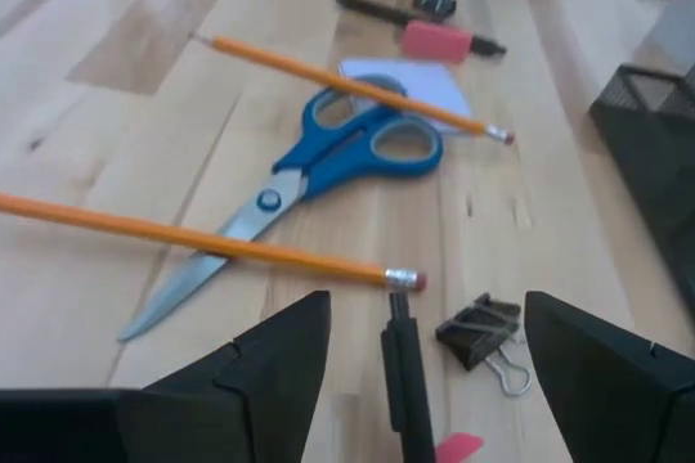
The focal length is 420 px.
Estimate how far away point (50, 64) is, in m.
0.229
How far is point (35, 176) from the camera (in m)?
0.186
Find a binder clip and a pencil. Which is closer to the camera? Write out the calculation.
Binder clip: at (483, 327), depth ≈ 17.2 cm
Pencil: at (228, 45), depth ≈ 22.3 cm
Depths: 17.2 < 22.3
Closer: binder clip
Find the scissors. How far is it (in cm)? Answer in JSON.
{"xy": [333, 156], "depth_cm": 21.5}
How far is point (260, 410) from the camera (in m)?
0.064
